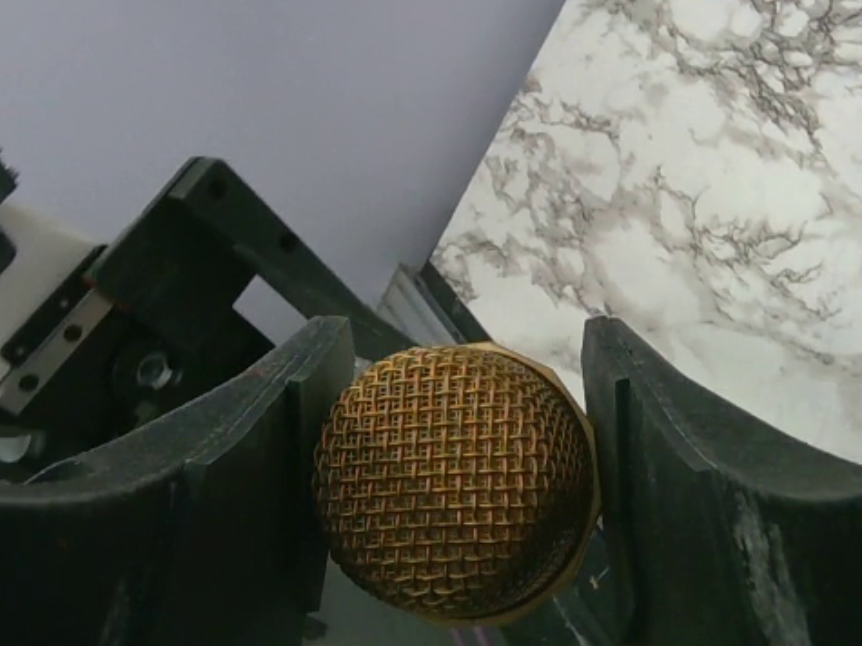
width across the beige microphone: 0.044 m
the beige microphone distance to camera: 0.107 m
